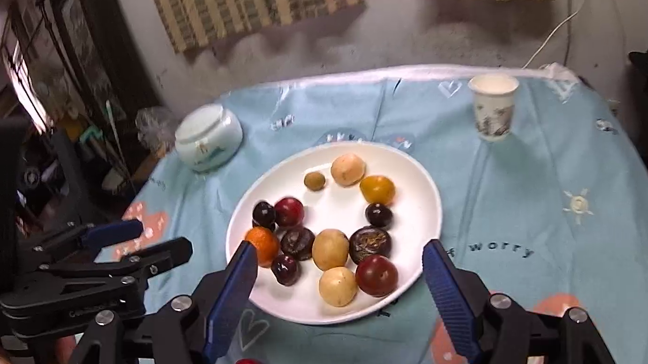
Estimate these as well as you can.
A straight line from the oval white plate at (x=336, y=206) to the small pale fruit at (x=349, y=168) would be 5 centimeters long.
The breadth of the small pale fruit at (x=349, y=168) is about 5 centimeters.
The depth at the small pale fruit at (x=349, y=168) is 37 centimeters.
